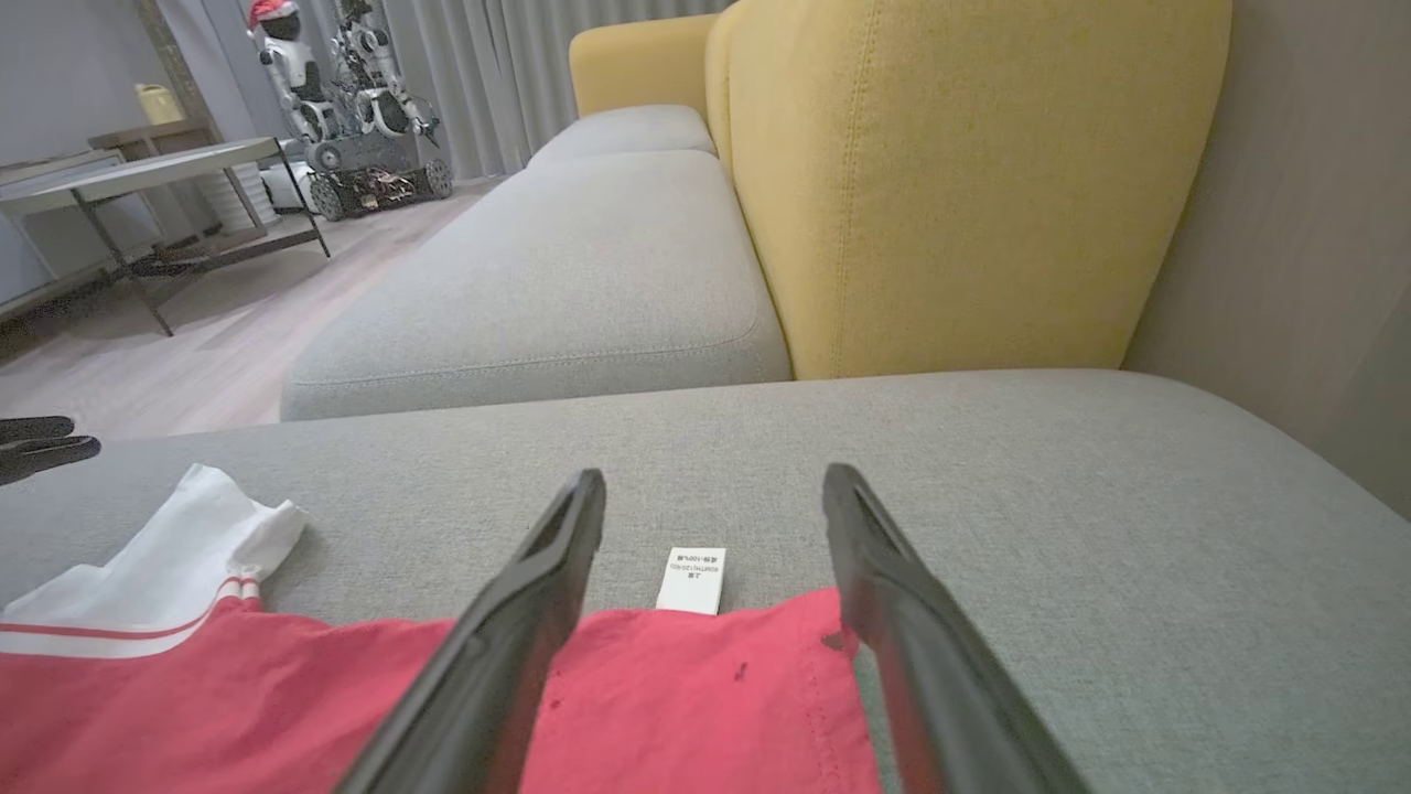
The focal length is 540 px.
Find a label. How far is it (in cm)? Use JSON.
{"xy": [692, 580], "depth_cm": 24.3}
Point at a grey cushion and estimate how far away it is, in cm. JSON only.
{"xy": [585, 290], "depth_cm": 61.5}
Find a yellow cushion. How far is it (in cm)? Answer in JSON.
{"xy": [967, 133], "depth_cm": 38.5}
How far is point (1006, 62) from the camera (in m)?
0.36
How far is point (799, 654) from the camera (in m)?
0.20
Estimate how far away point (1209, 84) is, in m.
0.37
